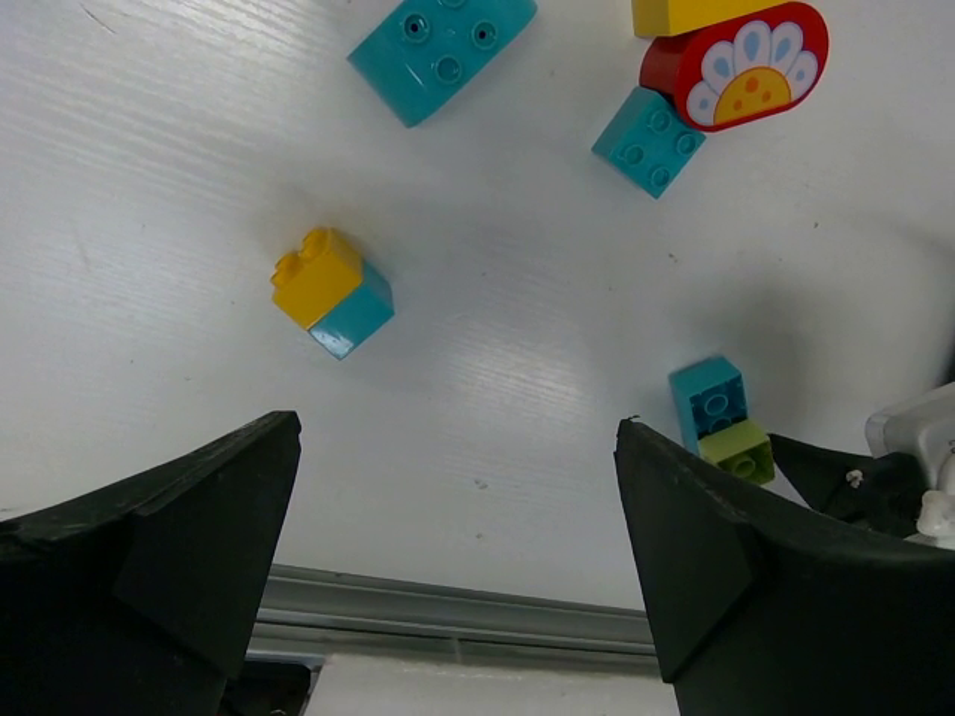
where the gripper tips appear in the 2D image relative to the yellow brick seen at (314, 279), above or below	below
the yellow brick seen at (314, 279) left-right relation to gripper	left
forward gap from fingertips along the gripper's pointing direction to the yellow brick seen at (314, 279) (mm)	89
